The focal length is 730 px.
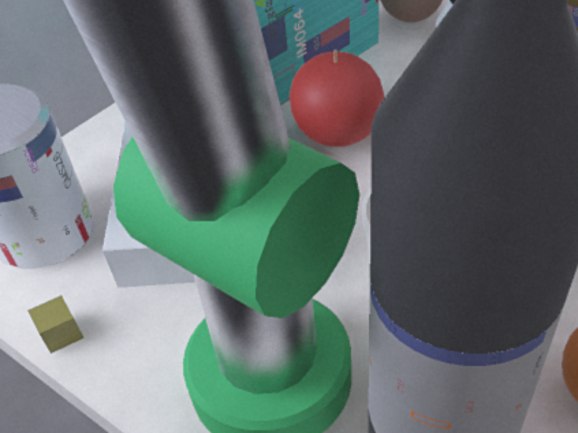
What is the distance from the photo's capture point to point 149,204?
13.08 inches

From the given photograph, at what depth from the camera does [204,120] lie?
10.60 inches

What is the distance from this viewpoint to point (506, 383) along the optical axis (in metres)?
0.31

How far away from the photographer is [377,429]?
0.39m

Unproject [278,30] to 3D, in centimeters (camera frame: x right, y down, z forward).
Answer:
(-0.8, -15.0, 61.7)

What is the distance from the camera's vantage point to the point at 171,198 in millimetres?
316

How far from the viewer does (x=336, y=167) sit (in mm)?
323

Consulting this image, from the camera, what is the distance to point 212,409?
0.42 m

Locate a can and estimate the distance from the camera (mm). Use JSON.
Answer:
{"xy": [12, 174], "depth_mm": 487}

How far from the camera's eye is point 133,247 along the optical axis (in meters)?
0.50

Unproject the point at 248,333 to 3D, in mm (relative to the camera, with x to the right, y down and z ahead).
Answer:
(-21, 61, 378)

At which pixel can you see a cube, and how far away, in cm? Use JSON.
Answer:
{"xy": [55, 324], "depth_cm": 48.4}
